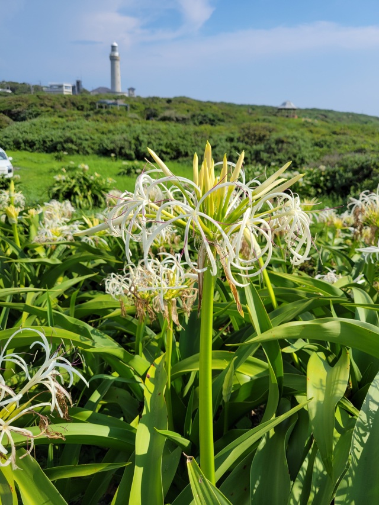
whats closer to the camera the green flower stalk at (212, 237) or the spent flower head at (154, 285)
The green flower stalk.
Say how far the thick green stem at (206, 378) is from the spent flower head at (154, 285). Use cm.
About 47.1 cm.
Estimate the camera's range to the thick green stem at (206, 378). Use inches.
About 39.4 in.
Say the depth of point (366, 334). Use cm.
About 106.8 cm.
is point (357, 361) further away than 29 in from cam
Yes.
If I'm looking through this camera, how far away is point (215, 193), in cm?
About 95.4 cm.
